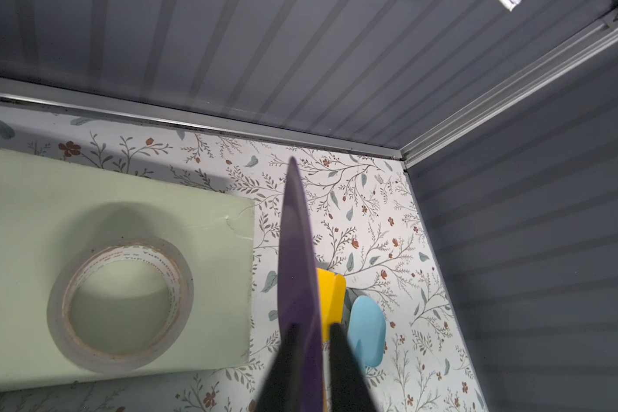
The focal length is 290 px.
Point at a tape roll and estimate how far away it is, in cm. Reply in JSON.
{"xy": [151, 250], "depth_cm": 25.9}
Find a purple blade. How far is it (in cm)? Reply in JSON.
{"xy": [300, 310], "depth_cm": 10.4}
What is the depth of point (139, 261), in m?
0.28
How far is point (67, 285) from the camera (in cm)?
21.4
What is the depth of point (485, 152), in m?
0.62
